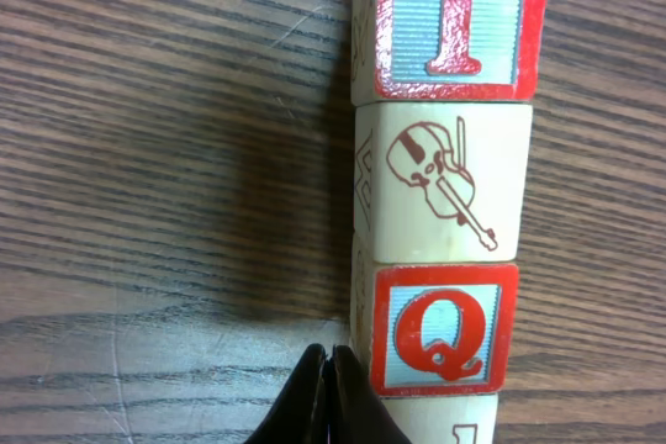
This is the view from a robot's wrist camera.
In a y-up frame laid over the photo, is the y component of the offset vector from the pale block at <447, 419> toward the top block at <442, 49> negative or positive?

Positive.

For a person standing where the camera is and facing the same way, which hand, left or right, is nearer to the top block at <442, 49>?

Right.

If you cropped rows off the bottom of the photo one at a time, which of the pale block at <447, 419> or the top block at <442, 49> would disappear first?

The pale block.

